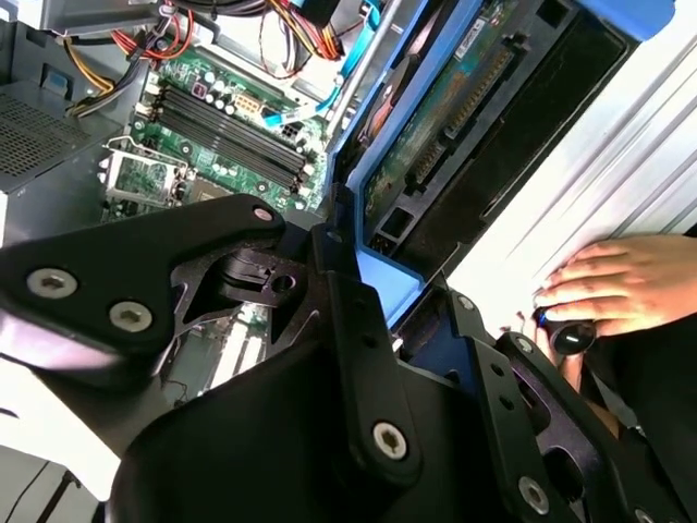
Say whether the disk seen at (436, 142) sits closer to the lens than point (632, 109) does.

Yes

depth from camera for point (396, 242)
No need to be exact.

135 millimetres

What's the depth to point (296, 405)? No need to be exact.

71 millimetres

